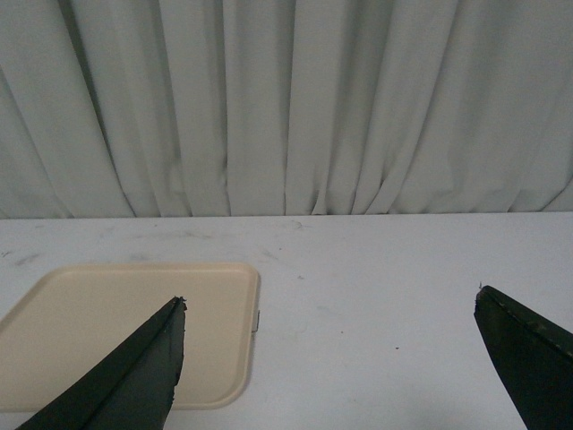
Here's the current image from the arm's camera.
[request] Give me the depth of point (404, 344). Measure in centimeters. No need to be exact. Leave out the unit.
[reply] 41
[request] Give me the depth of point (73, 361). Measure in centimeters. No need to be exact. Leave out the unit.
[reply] 39
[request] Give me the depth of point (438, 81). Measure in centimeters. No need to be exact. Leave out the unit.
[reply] 51
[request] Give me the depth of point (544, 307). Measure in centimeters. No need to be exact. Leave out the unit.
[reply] 45
